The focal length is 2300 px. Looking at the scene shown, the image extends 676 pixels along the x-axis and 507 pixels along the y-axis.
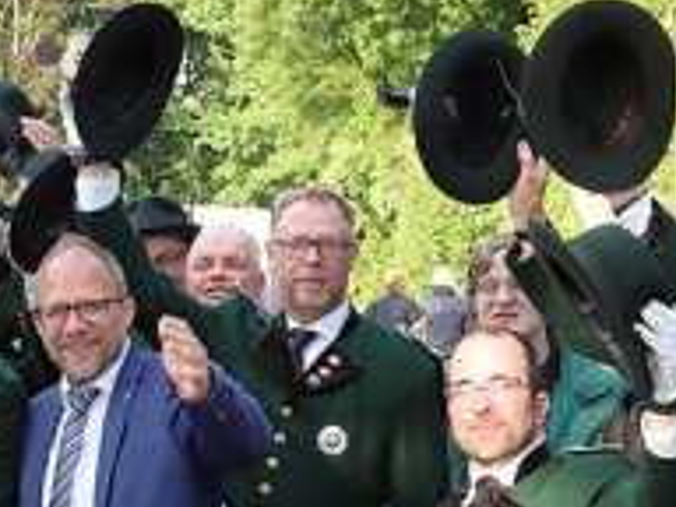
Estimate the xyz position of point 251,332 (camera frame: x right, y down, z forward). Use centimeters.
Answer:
(-25, 23, 670)

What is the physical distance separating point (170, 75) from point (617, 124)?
141 cm

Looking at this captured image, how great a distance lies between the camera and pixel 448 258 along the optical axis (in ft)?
121

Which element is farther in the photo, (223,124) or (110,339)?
(223,124)

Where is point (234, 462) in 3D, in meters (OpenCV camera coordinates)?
(-0.25, 0.51, 5.65)

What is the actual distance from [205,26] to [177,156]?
27.5 feet

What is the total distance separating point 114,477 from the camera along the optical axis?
18.6 feet

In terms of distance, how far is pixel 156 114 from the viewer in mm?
6094

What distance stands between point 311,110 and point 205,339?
115 ft

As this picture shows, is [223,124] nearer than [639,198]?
No

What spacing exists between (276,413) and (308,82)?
34.3 meters

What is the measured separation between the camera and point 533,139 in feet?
16.9

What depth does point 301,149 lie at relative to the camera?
43.2 metres

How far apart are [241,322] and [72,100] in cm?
103

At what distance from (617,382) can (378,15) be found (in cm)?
3061

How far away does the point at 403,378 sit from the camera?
254 inches

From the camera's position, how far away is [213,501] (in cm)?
582

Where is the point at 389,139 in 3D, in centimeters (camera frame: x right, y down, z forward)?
(82, -190, 3901)

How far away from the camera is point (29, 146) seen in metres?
6.15

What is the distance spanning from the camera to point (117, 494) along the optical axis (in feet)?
18.5
